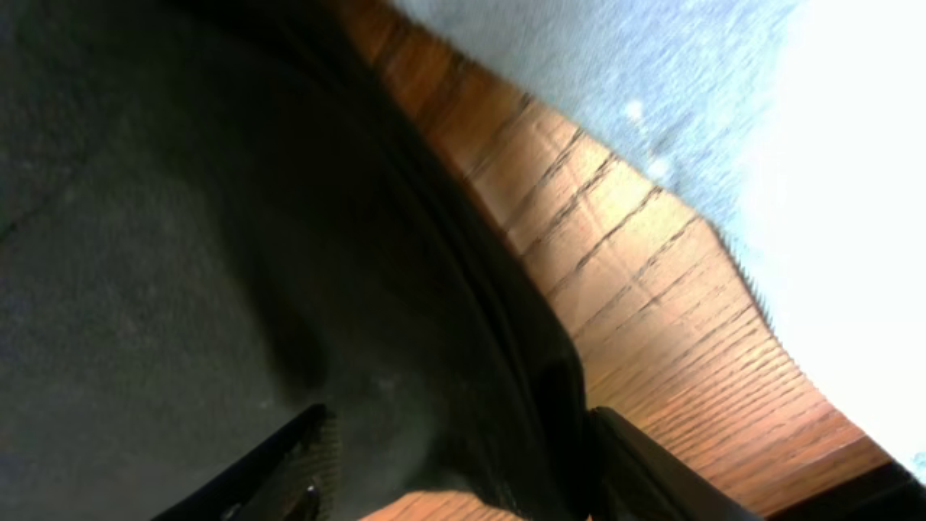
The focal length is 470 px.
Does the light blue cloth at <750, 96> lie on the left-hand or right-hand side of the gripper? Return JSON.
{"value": "right"}
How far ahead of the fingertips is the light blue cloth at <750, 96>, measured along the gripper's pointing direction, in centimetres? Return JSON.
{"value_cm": 0.8}
